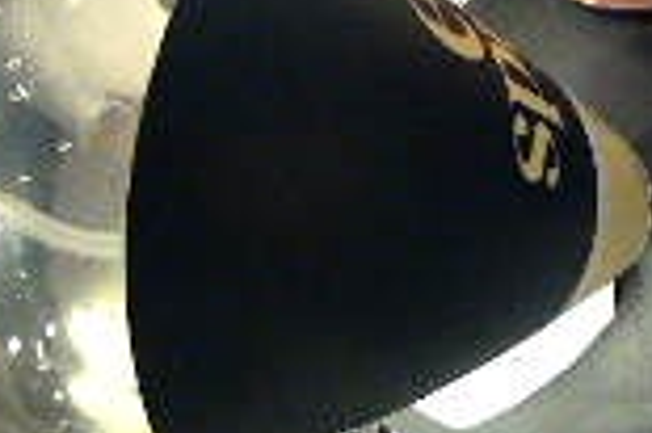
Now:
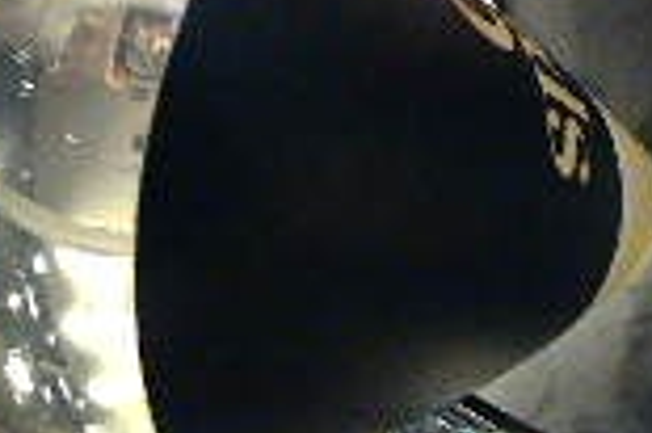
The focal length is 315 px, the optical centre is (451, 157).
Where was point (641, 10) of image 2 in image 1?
[633, 115]
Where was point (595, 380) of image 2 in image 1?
out of view
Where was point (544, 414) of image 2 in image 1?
out of view
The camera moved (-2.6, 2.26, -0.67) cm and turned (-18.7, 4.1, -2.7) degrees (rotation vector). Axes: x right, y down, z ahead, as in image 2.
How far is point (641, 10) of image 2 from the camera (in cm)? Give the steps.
Match in image 1: (633, 115)
Lens distortion: too large to triangulate
Depth ≈ 22.3 cm
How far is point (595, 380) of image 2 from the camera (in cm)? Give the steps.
Match in image 1: out of view, so can't triangulate
Depth ≈ 22.3 cm
